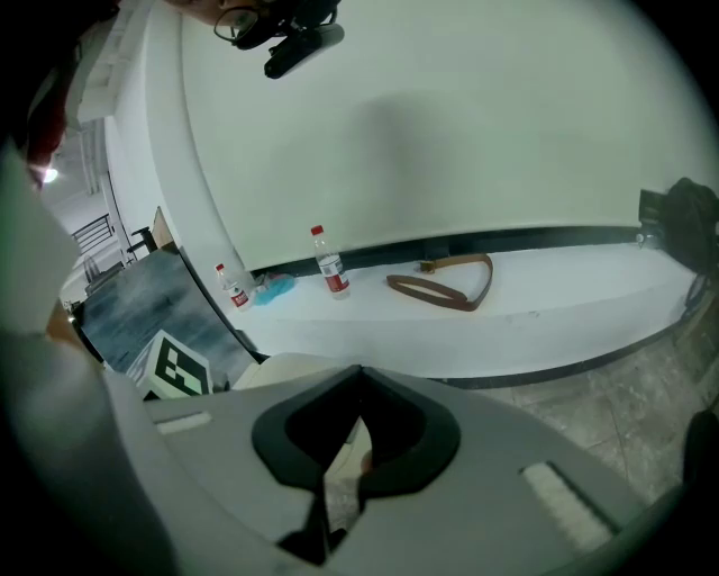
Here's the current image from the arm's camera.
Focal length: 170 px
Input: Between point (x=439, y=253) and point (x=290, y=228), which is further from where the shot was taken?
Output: Point (x=290, y=228) is the more distant one.
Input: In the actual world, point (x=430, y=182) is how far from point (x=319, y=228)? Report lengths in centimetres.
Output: About 30.9 cm, straight-line.
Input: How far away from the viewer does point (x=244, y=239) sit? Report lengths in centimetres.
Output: It's roughly 67.8 cm from the lens.
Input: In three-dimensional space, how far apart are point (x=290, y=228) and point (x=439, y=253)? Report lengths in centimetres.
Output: About 52.1 cm apart.
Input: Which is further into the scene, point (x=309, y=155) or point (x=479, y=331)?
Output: point (x=309, y=155)
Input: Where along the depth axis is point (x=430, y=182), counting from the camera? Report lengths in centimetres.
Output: Depth: 37.3 cm.
